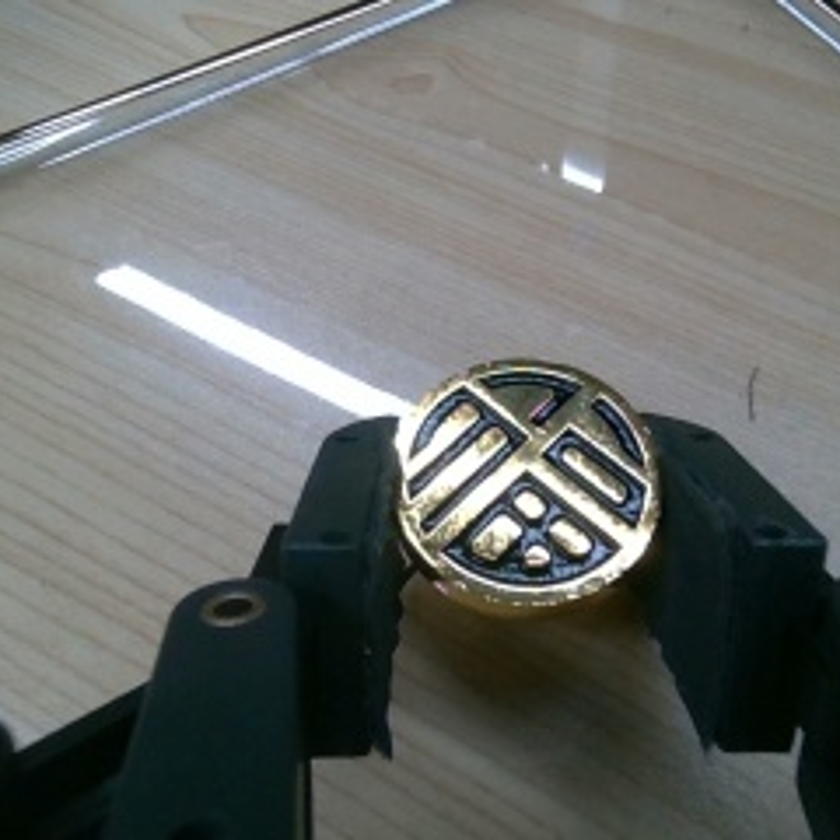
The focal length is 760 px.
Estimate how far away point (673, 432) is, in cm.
9.0
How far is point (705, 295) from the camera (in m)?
0.139
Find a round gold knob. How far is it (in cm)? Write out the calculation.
Pixel: (519, 442)
Endpoints: (400, 488), (656, 488)
Apparent size = 656 - 400 = 256 px
True size ~ 2.6 cm
Distance = focal length * true size / apparent size = 760 * 2.6 / 256 = 7.7 cm
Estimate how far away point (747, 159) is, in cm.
15.5
